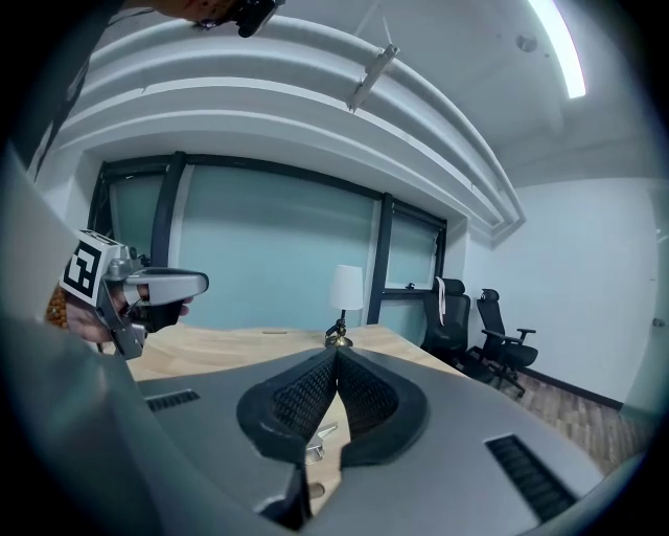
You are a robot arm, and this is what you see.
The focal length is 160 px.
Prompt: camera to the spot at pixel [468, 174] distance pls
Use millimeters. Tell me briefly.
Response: Estimated at 989 mm.

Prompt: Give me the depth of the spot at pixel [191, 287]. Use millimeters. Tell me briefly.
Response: Maybe 160 mm.

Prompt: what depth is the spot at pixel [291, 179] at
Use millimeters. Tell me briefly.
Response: I'd say 1078 mm.

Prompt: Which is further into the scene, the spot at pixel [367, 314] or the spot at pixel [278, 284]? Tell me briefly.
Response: I'd go with the spot at pixel [367, 314].

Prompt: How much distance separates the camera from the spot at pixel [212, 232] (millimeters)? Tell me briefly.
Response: It's roughly 923 mm from the lens.

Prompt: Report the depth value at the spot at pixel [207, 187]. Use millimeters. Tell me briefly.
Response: Around 864 mm.

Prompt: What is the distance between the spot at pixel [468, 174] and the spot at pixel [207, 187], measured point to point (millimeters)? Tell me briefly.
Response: My estimate is 2050 mm.

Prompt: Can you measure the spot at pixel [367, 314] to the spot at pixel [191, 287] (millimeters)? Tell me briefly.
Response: Roughly 1382 mm.

